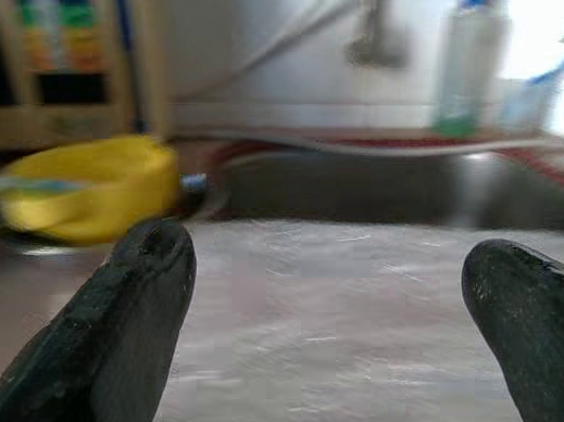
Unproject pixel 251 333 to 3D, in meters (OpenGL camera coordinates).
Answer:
(-0.014, -0.059, -0.209)

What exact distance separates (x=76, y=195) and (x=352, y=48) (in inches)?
18.30

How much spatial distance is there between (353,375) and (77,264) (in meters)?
0.195

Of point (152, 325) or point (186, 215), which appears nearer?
point (152, 325)

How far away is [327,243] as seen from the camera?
26.5 cm

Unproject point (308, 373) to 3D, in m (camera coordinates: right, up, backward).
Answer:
(0.011, -0.071, -0.187)

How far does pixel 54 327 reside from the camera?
6.4 centimetres

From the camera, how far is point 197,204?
349mm

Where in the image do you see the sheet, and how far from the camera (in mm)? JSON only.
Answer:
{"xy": [334, 345], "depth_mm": 200}

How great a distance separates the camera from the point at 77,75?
1.462ft

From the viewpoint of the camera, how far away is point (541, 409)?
0.072 m

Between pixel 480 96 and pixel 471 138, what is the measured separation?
9.6 centimetres

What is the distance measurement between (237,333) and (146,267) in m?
0.140

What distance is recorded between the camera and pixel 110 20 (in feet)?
1.413

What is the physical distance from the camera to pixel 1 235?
282mm

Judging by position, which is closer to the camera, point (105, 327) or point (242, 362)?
point (105, 327)

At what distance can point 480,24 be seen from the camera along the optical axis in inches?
22.42

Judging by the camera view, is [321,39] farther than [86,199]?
Yes
